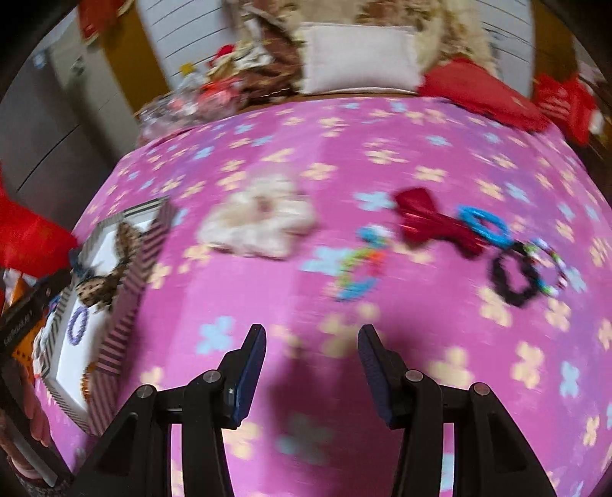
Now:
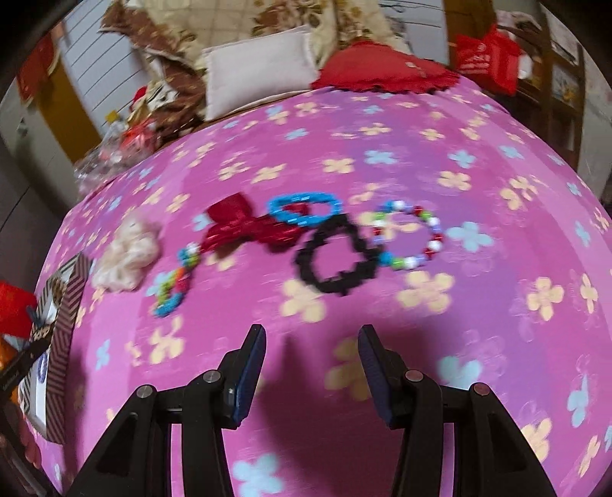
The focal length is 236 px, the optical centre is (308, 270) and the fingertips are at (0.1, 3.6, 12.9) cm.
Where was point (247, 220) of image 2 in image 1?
[447, 219]
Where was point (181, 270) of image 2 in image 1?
[371, 252]
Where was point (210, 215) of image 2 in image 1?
[399, 201]
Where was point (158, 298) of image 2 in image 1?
[337, 278]
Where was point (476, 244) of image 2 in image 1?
[579, 287]
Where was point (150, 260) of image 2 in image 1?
[308, 228]
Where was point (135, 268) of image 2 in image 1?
[291, 234]
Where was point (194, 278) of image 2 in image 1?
[384, 264]
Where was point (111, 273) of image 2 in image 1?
[247, 232]
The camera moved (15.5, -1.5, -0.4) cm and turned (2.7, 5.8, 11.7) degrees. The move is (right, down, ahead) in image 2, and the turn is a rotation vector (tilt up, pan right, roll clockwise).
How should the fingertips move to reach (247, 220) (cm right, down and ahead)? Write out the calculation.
Same point in image 1: (447, 219)
Lens distortion: too large to triangulate
Depth by eye ≈ 20.7 cm
Right of the camera ≈ -5.6 cm
Down from the camera ≈ -4.7 cm
Offset = (right, down, depth) - fingertips = (-5.6, -4.7, 20.7) - (0.1, 3.6, 12.9) = (-5.7, -8.3, 7.8) cm
Between the fingers? no
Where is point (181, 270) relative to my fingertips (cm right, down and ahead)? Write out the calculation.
Same point in image 1: (371, 252)
Lens distortion: too large to triangulate
Depth by eye ≈ 20.7 cm
Right of the camera ≈ -12.4 cm
Down from the camera ≈ 0.0 cm
Offset = (right, down, depth) - fingertips = (-12.4, 0.0, 20.7) - (0.1, 3.6, 12.9) = (-12.5, -3.6, 7.8) cm
Between the fingers? no
